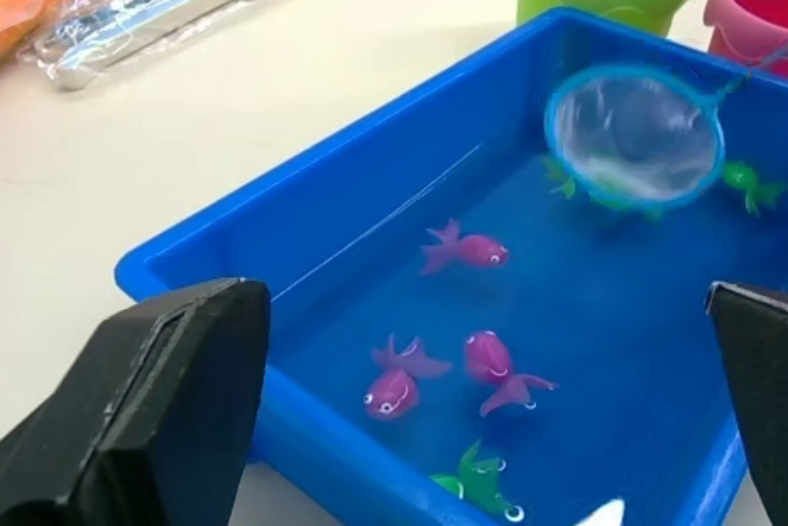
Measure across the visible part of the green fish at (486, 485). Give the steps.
Physical size ~ 2.8 cm
Edge pixels: (458, 462), (523, 517)
Size in the image = sqrt((523 - 458)**2 + (517 - 462)**2) = 85 px
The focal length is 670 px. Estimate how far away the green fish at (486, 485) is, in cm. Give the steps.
Depth = focal length * physical size / size in the image = 670 * 2.8 / 85 = 22.1 cm
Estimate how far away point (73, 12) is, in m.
0.46
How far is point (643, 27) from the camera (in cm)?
39.1
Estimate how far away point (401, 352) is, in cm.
26.2
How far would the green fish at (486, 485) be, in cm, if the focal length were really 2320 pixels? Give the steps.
Depth = focal length * physical size / size in the image = 2320 * 2.8 / 85 = 76.4 cm
